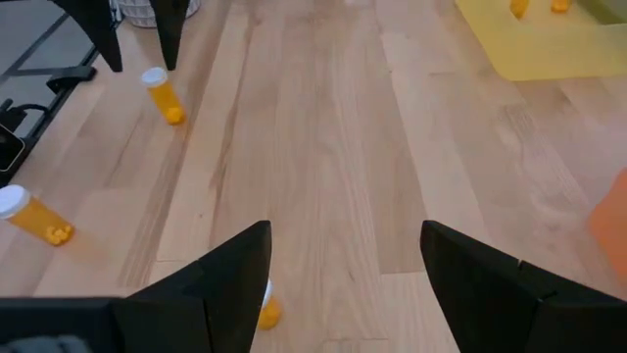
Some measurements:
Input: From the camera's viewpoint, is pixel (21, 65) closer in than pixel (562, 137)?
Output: No
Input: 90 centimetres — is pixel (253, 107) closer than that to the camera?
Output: Yes
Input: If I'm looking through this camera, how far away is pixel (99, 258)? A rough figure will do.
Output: Approx. 27 centimetres
